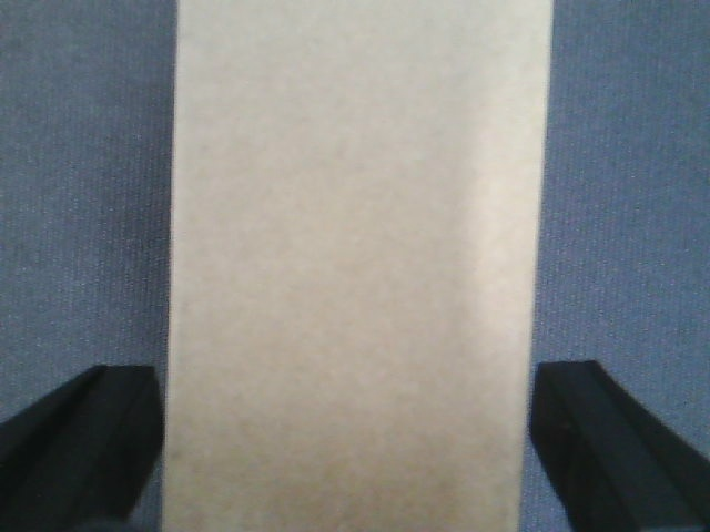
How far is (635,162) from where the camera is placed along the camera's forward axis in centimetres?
24.2

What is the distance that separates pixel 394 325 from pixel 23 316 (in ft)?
0.658

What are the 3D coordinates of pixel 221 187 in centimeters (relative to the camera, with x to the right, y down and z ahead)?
(-2.0, -0.9, 9.0)

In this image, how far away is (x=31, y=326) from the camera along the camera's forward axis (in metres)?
0.230

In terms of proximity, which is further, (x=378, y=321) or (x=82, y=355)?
(x=82, y=355)

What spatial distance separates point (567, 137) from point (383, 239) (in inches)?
7.14

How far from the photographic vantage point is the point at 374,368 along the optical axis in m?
0.089

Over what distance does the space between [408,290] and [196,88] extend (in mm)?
48

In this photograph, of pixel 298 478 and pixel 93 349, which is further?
pixel 93 349

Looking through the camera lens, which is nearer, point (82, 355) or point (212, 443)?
point (212, 443)

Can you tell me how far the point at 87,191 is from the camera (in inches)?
9.09

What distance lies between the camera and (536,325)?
0.731ft

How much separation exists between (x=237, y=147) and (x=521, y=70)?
49 mm

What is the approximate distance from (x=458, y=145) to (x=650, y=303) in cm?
19.7

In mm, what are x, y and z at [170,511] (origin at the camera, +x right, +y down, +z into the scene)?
(-28, 44, 90)

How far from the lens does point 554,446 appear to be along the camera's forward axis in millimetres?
94

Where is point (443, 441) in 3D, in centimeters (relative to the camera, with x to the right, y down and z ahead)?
(1.6, 3.2, 9.0)

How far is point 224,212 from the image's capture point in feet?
0.296

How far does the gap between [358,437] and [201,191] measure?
48mm

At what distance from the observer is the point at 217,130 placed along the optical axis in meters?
0.091

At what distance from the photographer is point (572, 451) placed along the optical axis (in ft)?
0.282
